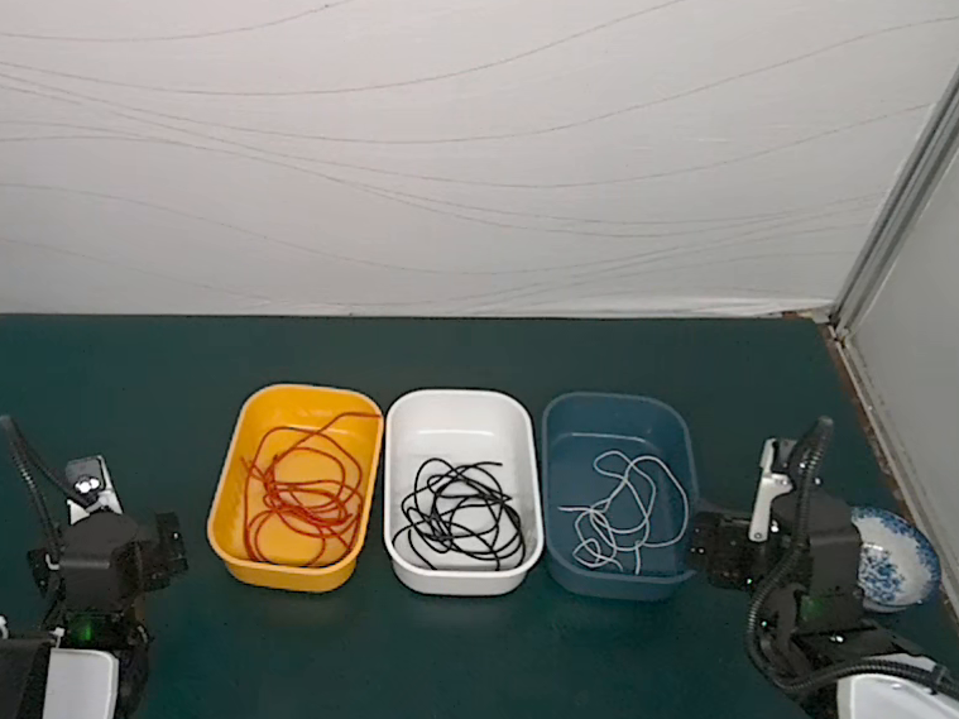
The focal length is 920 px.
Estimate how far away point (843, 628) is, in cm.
69.8
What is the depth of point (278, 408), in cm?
106.2
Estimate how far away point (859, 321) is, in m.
1.252
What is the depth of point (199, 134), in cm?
106.6
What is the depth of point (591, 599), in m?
0.975
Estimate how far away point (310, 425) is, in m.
1.104
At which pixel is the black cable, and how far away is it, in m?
(454, 508), 1.024 m
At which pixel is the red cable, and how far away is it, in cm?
(307, 494), 105.6 cm
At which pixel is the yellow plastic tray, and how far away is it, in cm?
(293, 485), 105.7 cm
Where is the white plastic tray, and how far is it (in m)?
(464, 466), 1.067 m
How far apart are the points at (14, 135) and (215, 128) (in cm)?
22.9
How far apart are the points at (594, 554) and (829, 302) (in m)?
0.561
